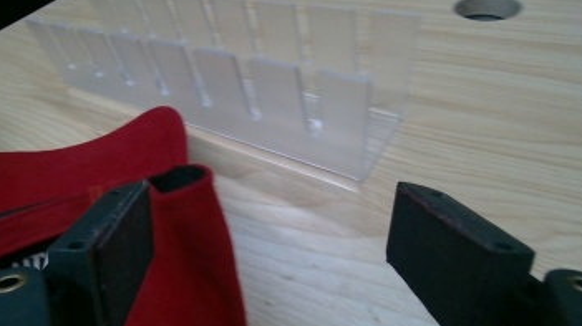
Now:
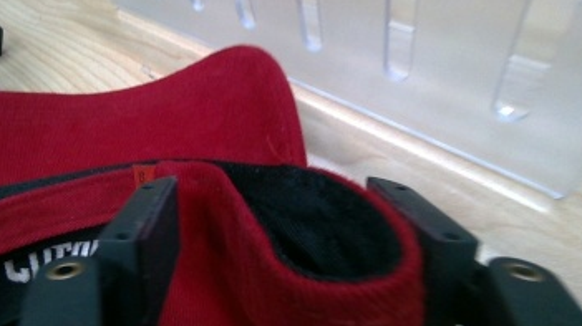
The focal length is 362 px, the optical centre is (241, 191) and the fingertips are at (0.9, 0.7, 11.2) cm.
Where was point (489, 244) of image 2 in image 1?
[322, 212]
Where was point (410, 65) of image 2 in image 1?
[260, 108]
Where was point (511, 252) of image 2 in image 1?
[334, 215]
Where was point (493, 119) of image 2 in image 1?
[311, 137]
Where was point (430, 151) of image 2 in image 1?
[288, 163]
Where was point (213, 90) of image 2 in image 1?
[141, 138]
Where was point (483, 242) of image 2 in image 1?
[318, 212]
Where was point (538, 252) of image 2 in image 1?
[348, 213]
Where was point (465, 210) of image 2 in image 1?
[308, 195]
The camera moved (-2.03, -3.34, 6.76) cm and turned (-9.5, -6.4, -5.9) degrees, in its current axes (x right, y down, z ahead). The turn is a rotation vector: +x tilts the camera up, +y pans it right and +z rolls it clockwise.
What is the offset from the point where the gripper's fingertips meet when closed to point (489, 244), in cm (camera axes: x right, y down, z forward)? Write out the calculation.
Same point in image 1: (322, 212)
Lens distortion: small
Without the rotation = (322, 212) rotated by (9.5, 6.4, 5.9) degrees = (366, 162)
Shift in x = 366 - 489 = -123 px
Pixels from centre = 366 - 241 = 125 px
Depth = (focal length * move right - pixels from centre * move ahead) / shift = (362 * (-2.03) - 125 * 6.76) / (-123) = (-734.86 - 845) / (-123) = -1579.86 / (-123) = 12.8 cm
Right of the camera = (x - centre x) * depth / focal length = (489 - 241) * 12.8 / 362 = 8.8 cm
Down from the camera = (y - centre y) * depth / focal length = (244 - 191) * 12.8 / 362 = 1.9 cm
Offset = (right, down, depth) - fingertips = (8.8, 1.9, 12.8) - (0.9, 0.7, 11.2) = (7.9, 1.2, 1.6) cm
Would the fingertips close on that exact spot? no
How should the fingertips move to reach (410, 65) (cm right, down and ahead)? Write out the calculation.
Same point in image 1: (260, 108)
Lens distortion: small
Without the rotation = (260, 108) rotated by (9.5, 6.4, 5.9) degrees = (315, 45)
Shift in x = 315 - 410 = -95 px
Pixels from centre = 315 - 241 = 74 px
Depth = (focal length * move right - pixels from centre * move ahead) / shift = (362 * (-2.03) - 74 * 6.76) / (-95) = (-734.86 - 500.24) / (-95) = -1235.1 / (-95) = 13.0 cm
Right of the camera = (x - centre x) * depth / focal length = (410 - 241) * 13.0 / 362 = 6.1 cm
Down from the camera = (y - centre y) * depth / focal length = (65 - 191) * 13.0 / 362 = -4.5 cm
Offset = (right, down, depth) - fingertips = (6.1, -4.5, 13.0) - (0.9, 0.7, 11.2) = (5.2, -5.2, 1.8) cm
Would the fingertips close on that exact spot? no
